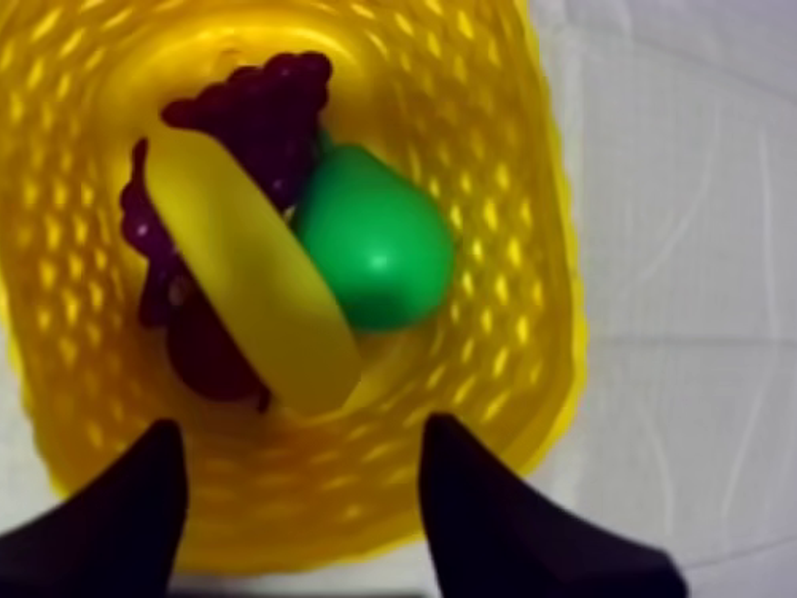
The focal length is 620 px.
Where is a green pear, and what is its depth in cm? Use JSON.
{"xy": [377, 239], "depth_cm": 23.2}
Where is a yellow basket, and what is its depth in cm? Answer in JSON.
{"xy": [16, 239], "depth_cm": 17.2}
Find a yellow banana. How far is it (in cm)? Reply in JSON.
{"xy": [253, 293], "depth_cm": 19.4}
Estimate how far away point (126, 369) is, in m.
0.23
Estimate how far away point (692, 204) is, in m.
0.31
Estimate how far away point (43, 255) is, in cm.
19.2
